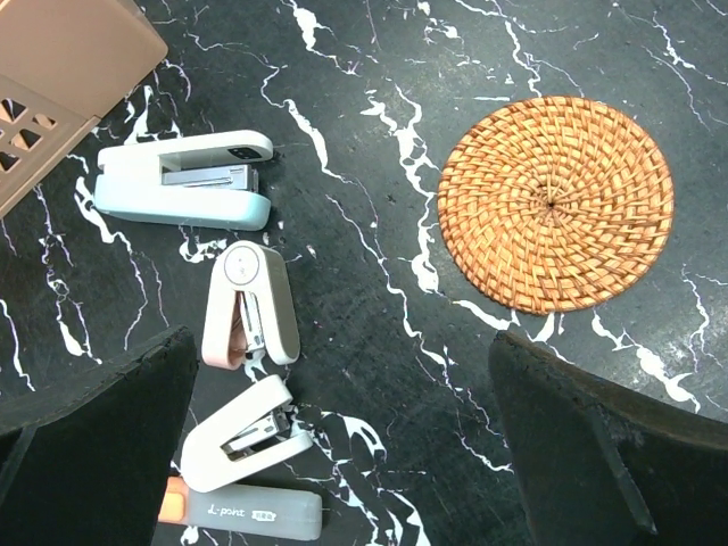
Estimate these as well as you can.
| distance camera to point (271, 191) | 280 mm |
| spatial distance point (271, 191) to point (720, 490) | 249 mm |
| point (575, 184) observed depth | 237 mm |
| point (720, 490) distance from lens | 63 mm |
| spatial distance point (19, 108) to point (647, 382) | 404 mm |
